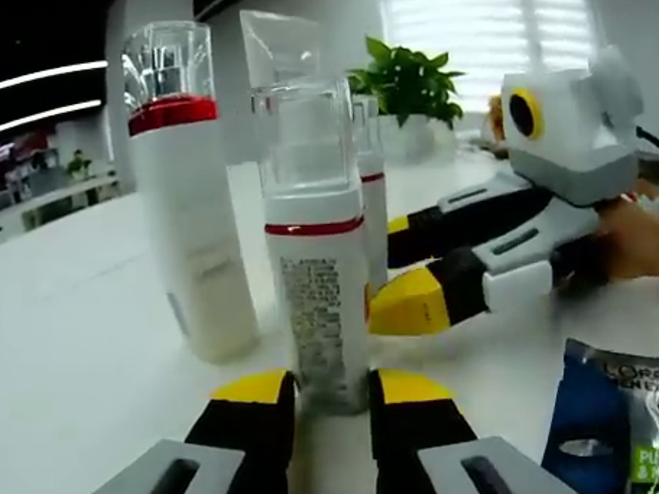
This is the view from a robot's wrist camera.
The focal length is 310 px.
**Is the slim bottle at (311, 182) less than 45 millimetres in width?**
Yes

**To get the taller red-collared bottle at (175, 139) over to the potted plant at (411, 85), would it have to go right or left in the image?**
right

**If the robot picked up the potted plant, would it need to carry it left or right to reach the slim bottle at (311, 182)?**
left

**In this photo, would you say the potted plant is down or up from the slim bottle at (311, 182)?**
up

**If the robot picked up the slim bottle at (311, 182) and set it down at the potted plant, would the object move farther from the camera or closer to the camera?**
farther

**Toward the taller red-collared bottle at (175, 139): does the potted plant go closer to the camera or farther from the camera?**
closer

